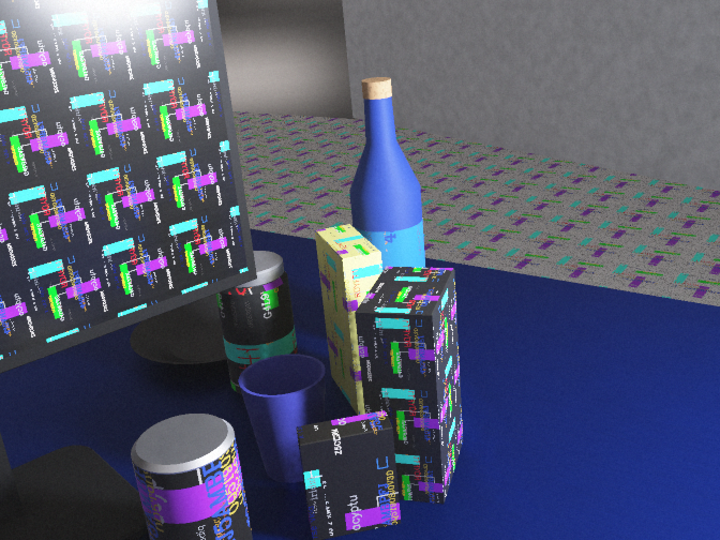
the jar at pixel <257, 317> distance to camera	82.8 cm
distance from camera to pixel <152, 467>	58.0 cm
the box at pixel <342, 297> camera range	78.2 cm
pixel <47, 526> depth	69.0 cm
